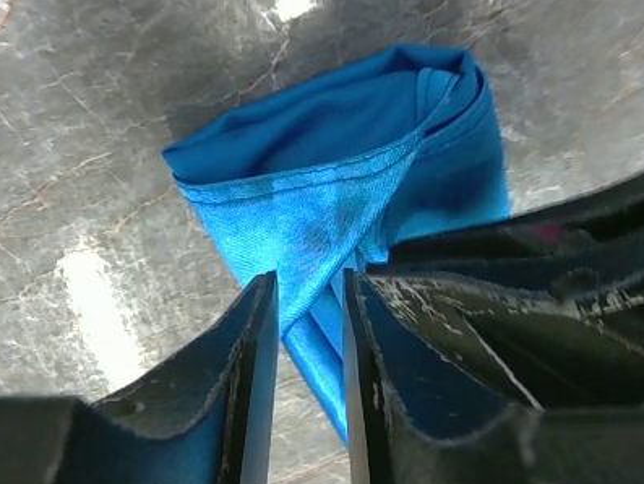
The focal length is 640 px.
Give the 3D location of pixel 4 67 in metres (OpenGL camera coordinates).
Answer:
(-0.071, 0.039, -0.138)

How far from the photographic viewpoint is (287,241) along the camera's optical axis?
164 mm

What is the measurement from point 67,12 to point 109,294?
3.47 inches

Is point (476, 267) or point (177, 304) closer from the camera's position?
point (476, 267)

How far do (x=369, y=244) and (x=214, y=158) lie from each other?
0.155 ft

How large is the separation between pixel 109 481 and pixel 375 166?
0.369 ft

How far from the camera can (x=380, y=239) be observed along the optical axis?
0.176m

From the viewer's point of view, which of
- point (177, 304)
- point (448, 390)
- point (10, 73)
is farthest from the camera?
point (177, 304)

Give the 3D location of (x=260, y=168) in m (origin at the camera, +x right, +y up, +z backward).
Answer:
(-0.015, 0.018, -0.155)

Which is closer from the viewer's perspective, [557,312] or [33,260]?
[557,312]

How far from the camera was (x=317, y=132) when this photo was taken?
156mm

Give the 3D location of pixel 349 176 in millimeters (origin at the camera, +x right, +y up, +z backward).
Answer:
(7, 16, -151)

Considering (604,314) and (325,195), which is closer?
(604,314)

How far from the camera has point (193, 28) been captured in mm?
145

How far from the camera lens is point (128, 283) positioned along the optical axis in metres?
0.192

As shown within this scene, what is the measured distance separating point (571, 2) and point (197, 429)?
0.158 meters

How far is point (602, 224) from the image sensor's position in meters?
0.141

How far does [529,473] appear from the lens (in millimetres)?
41

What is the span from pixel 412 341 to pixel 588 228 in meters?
0.063

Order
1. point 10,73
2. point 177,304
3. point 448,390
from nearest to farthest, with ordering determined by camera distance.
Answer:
point 448,390
point 10,73
point 177,304

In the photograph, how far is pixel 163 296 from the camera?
0.200m

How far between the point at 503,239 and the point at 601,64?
72mm

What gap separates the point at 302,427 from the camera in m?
0.275
